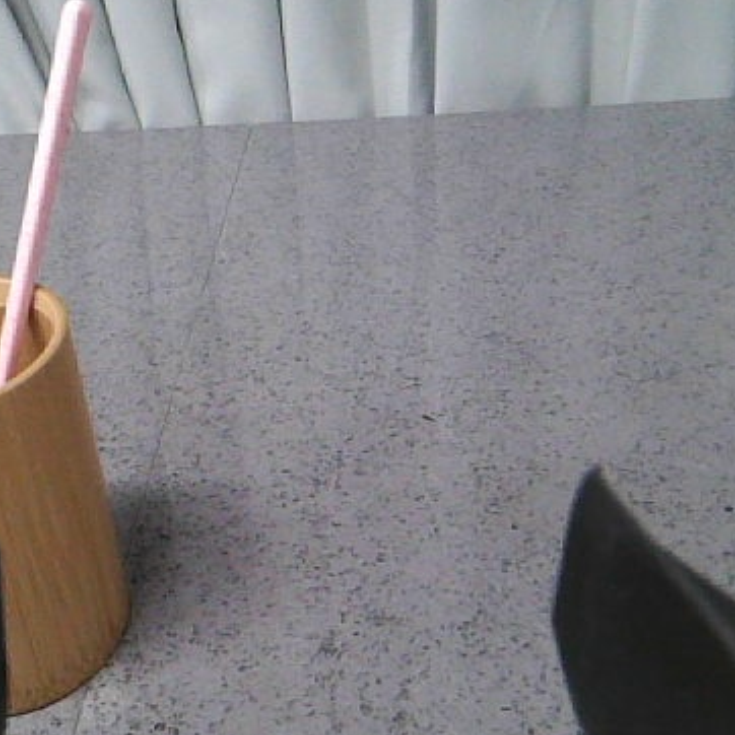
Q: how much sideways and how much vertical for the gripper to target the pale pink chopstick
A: 0.060 metres left; 0.051 metres up
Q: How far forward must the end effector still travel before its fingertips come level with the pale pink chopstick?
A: 0.230 metres
